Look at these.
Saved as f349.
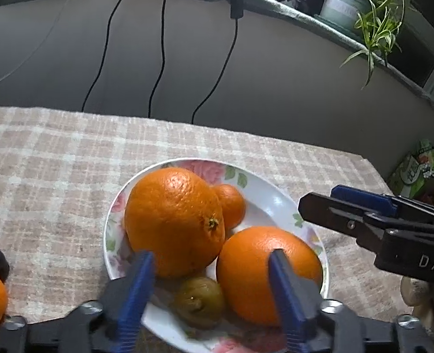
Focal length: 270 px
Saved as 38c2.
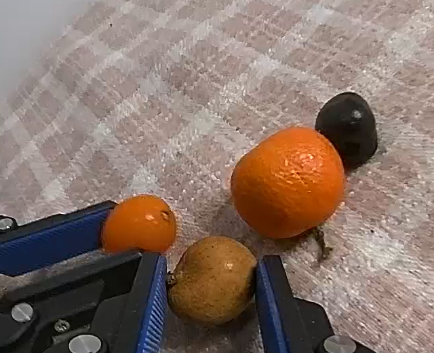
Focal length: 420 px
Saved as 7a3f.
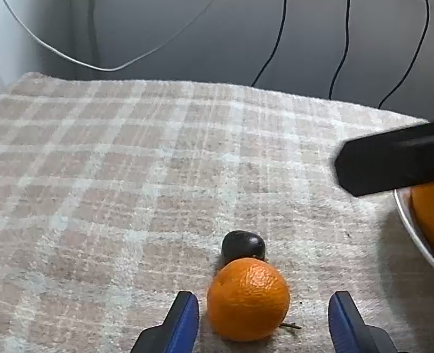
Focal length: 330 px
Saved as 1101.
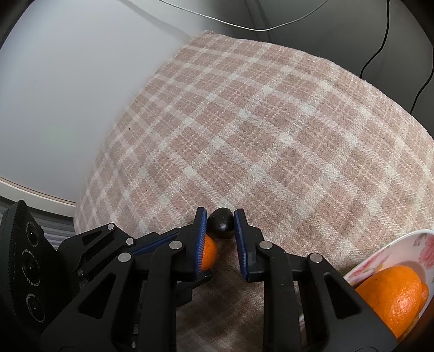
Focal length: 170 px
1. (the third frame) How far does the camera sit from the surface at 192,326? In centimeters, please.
10.7 cm
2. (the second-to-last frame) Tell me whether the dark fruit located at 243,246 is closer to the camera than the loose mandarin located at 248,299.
no
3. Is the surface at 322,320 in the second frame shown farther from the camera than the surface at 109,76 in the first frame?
no
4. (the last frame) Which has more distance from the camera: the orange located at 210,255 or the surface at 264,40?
the surface at 264,40
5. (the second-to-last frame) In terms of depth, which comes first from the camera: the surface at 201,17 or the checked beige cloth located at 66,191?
the checked beige cloth located at 66,191
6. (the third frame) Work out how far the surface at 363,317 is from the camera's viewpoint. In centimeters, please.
14.5 cm
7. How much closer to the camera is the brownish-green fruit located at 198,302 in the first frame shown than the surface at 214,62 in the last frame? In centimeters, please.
5.3 cm
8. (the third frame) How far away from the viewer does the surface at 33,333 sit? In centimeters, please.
12.5 cm
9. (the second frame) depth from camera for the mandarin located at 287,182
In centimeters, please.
12.2 cm
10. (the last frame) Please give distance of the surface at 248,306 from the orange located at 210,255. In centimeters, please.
5.8 cm
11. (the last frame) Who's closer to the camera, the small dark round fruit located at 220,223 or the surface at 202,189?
the small dark round fruit located at 220,223
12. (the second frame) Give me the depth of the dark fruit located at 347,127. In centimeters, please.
13.6 cm
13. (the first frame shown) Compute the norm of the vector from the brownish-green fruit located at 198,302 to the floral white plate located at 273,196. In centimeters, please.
14.0 cm
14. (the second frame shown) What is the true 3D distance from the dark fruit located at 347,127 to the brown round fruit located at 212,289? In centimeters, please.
6.9 cm
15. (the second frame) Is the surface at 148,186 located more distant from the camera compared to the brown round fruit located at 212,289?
yes
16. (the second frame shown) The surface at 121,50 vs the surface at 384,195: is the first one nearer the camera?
no
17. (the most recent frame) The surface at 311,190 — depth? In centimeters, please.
11.2 cm
